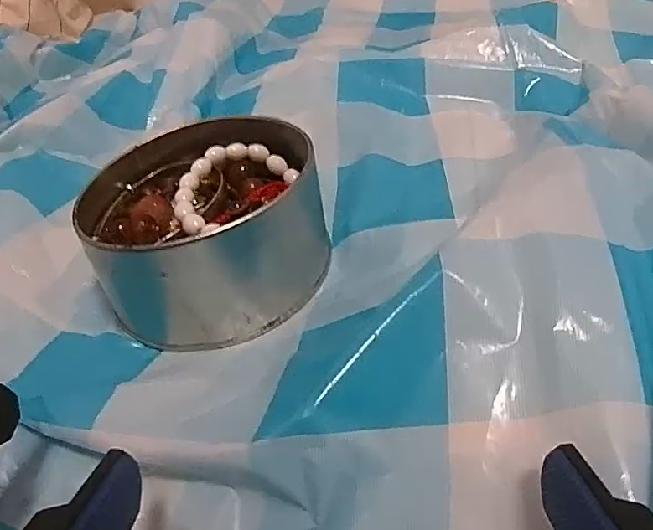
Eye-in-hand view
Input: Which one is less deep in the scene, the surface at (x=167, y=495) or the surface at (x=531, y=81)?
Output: surface at (x=167, y=495)
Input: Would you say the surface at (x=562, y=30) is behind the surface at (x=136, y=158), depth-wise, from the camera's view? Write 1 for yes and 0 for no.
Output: 1
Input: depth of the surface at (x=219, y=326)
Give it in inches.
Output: 7.0
